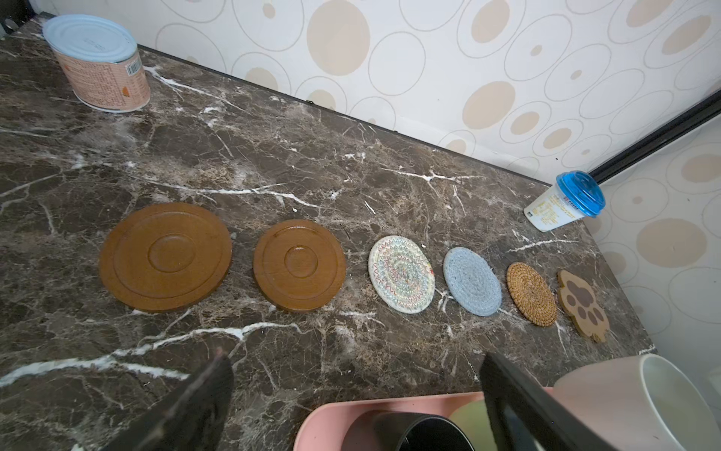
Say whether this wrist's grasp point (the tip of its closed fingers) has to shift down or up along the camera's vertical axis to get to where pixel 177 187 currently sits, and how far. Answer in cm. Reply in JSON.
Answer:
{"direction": "up", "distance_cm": 9.2}

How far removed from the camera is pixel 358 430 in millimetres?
227

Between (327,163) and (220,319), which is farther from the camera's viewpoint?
(327,163)

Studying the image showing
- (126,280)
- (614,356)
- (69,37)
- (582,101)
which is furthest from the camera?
(582,101)

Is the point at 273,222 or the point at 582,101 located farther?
the point at 582,101

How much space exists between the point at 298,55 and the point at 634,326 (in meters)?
0.83

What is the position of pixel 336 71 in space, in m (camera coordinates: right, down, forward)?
(-0.038, -0.263, 0.462)

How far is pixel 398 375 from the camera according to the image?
0.29 metres

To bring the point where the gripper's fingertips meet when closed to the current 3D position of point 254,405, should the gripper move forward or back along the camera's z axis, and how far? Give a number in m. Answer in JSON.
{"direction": "forward", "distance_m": 0.134}

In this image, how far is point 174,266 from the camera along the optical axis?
0.820 feet

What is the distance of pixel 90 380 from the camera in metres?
0.20

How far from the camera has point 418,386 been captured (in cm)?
29.4

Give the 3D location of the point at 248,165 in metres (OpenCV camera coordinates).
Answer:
(-0.151, -0.077, 0.349)

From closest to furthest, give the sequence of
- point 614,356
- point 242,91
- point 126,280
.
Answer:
1. point 126,280
2. point 242,91
3. point 614,356

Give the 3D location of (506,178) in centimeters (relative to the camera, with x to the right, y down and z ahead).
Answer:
(36.2, -10.7, 61.4)

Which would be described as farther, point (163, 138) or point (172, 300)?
point (163, 138)

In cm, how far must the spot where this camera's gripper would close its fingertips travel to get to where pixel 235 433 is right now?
19.7

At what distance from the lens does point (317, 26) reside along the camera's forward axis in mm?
405

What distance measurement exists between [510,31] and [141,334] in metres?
0.63

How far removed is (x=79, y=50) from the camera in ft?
0.87

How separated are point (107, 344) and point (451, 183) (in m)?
0.54

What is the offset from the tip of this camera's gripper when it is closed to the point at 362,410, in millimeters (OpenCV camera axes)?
(6, 122, 156)

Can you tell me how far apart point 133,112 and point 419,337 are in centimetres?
45.4

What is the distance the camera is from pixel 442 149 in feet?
1.87

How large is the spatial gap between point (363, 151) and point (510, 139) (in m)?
0.40

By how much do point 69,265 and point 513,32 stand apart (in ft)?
2.15

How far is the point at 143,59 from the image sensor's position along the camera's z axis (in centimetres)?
36.7
